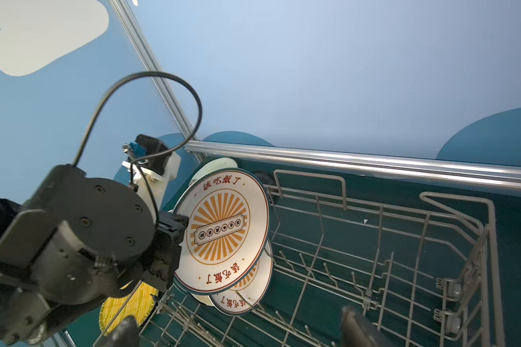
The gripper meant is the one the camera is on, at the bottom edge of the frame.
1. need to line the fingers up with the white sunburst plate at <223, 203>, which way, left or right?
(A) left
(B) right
(A) left
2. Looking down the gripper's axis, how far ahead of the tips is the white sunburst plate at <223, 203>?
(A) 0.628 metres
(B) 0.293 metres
(B) 0.293 metres
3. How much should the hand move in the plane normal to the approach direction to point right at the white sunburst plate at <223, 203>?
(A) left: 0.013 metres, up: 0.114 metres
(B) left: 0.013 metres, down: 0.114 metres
(B) left: 0.013 metres, down: 0.114 metres
